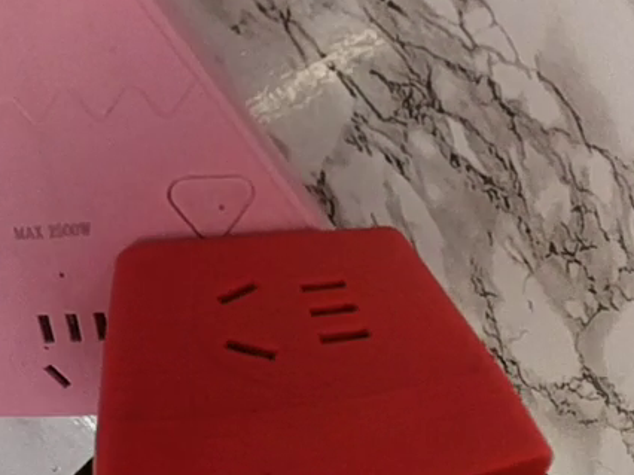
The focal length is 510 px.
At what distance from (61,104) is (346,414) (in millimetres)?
70

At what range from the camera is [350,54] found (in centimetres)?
14.3

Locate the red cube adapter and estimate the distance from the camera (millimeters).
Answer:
(299, 404), 68 millimeters

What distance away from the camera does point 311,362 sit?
74 millimetres

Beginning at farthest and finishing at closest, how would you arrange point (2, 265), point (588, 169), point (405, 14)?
point (588, 169) → point (405, 14) → point (2, 265)

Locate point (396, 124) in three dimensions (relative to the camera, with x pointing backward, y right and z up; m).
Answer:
(-0.151, 0.024, 0.034)

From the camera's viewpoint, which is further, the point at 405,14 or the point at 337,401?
the point at 405,14

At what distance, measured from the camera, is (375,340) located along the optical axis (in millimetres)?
78

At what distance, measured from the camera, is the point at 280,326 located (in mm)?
80

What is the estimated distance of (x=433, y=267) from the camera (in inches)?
6.43

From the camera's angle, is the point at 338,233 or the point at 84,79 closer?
the point at 84,79

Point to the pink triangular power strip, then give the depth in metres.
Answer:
[48,149], 0.085 metres

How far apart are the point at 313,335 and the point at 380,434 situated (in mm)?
20

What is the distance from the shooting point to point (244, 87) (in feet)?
0.45

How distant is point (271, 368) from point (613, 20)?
18.8 centimetres

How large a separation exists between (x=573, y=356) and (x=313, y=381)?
0.531 ft

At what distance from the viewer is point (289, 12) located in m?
0.14

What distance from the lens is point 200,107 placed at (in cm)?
9.0

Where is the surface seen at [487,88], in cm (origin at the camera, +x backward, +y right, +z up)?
(-15.7, 5.6, 4.8)
